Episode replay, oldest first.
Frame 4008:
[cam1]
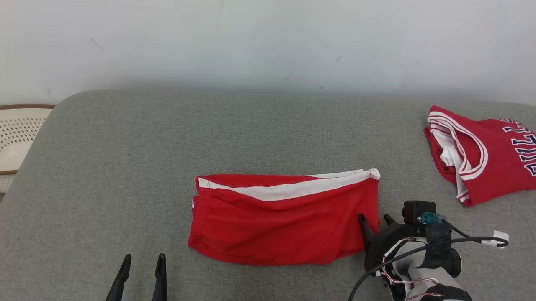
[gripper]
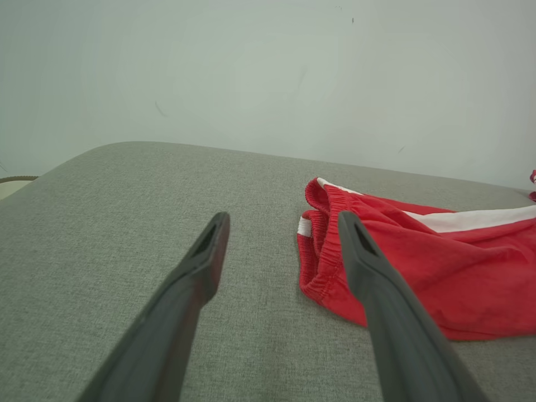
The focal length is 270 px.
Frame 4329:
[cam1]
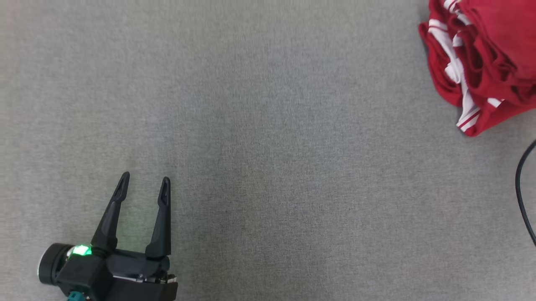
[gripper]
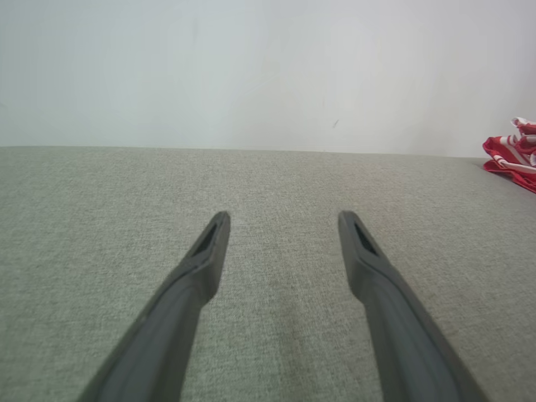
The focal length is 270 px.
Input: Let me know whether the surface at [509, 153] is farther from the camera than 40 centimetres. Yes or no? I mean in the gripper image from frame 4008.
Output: Yes
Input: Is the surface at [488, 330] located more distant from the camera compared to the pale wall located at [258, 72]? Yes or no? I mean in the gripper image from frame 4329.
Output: No
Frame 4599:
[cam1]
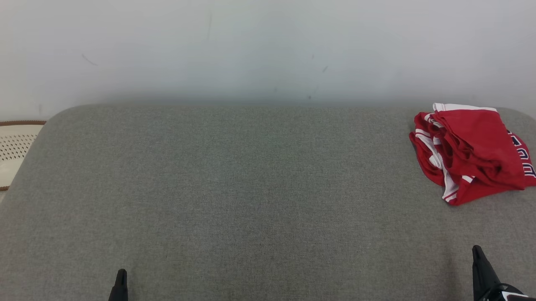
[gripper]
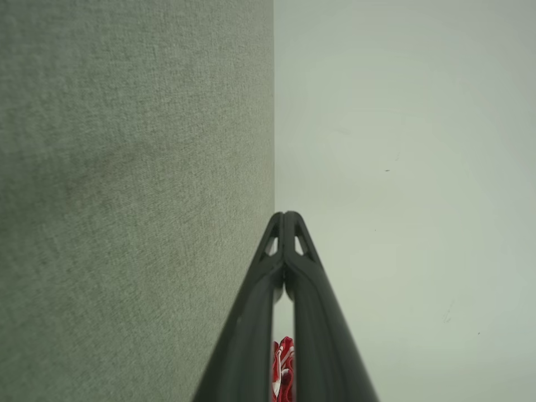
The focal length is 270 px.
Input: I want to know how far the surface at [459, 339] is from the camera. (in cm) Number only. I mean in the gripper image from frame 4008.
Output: 18.4
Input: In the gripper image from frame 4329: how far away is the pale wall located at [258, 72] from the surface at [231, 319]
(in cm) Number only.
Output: 39.7
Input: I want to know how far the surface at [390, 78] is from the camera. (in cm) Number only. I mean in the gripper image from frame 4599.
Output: 38.8
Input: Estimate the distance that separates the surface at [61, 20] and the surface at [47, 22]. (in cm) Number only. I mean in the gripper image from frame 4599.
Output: 0.6
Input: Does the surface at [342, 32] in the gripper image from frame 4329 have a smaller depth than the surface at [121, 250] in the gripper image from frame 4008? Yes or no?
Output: No
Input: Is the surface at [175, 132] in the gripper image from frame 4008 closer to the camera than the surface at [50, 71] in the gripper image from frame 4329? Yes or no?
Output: No
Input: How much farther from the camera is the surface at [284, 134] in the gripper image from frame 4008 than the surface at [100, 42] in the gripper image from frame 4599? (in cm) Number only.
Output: 48.6
